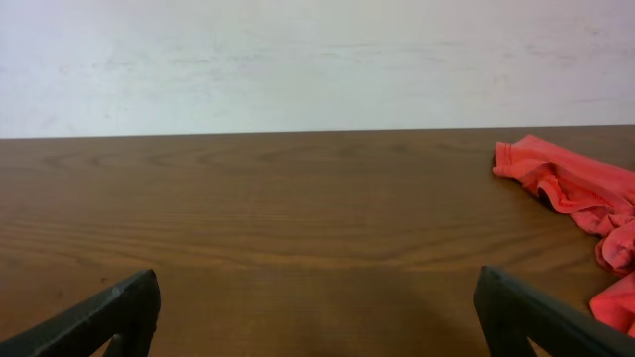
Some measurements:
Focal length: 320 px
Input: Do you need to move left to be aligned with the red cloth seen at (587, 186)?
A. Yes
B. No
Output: B
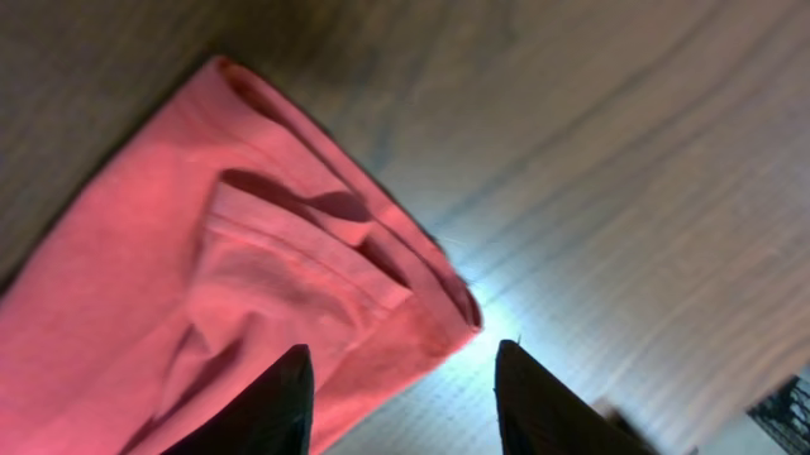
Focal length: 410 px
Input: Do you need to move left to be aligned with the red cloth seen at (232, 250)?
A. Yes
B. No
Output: A
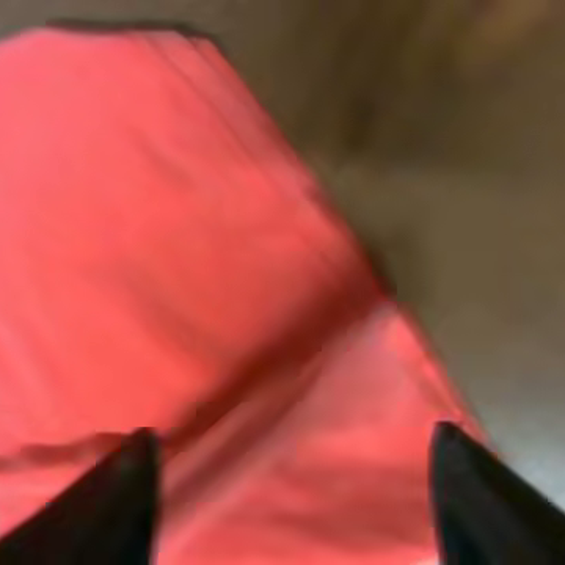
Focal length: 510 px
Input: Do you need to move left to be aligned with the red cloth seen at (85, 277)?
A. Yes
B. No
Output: A
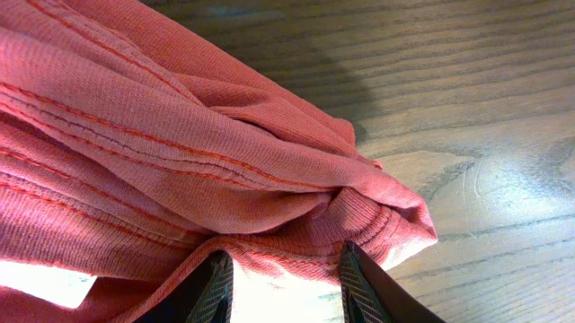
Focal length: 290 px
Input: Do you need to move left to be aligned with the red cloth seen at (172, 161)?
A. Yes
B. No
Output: A
